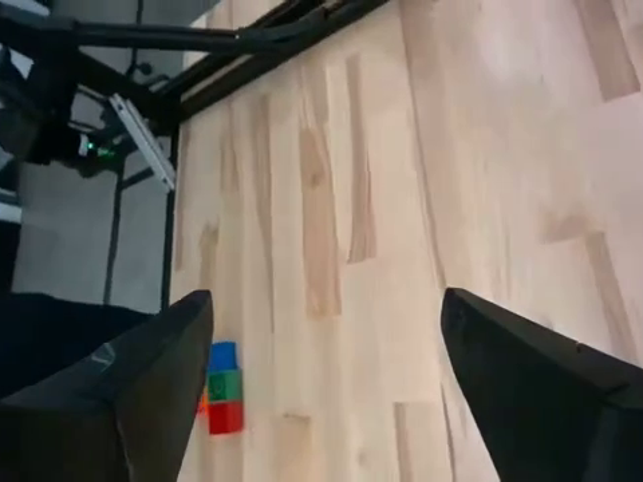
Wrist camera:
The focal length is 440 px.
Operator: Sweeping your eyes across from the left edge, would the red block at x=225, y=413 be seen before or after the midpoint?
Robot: before
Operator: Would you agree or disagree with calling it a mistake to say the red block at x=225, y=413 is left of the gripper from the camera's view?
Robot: disagree
